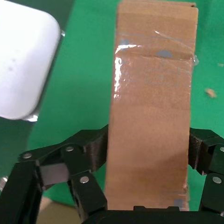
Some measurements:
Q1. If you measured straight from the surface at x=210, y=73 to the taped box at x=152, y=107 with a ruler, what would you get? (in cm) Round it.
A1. The direct distance between the surface at x=210, y=73 and the taped box at x=152, y=107 works out to 31 centimetres.

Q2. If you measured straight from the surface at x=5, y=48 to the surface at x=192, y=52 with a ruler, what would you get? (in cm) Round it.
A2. The direct distance between the surface at x=5, y=48 and the surface at x=192, y=52 works out to 44 centimetres.

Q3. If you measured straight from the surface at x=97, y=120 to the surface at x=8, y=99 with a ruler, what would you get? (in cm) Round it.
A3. The direct distance between the surface at x=97, y=120 and the surface at x=8, y=99 works out to 19 centimetres.

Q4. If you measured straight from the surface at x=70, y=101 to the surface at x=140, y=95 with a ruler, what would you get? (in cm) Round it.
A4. The direct distance between the surface at x=70, y=101 and the surface at x=140, y=95 works out to 30 centimetres.

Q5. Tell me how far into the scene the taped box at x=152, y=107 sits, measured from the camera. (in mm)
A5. From where the picture was taken, the taped box at x=152, y=107 is about 124 millimetres away.

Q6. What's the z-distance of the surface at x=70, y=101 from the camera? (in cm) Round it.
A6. The camera is separated from the surface at x=70, y=101 by 41 centimetres.

